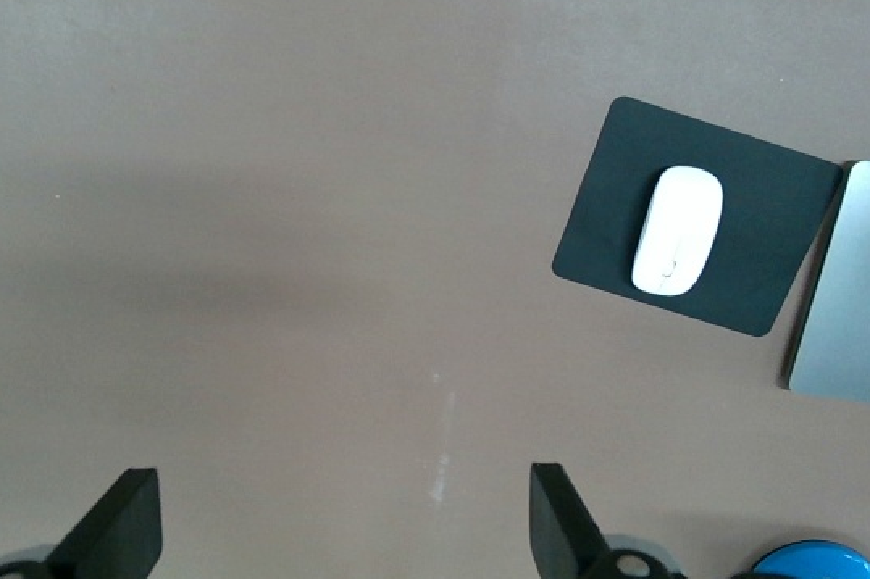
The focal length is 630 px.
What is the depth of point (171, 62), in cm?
52.5
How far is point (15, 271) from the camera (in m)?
0.572
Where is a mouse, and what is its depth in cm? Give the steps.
Pixel: (681, 221)
Endpoints: (660, 294), (698, 167)
Size in pixels = √((698 − 660)² + (294 − 167)²) = 133 px
Physical size ≈ 11.1 cm
Depth = focal length × physical size / size in pixels = 630 × 11.1 / 133 = 52.6 cm
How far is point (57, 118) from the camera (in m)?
0.539
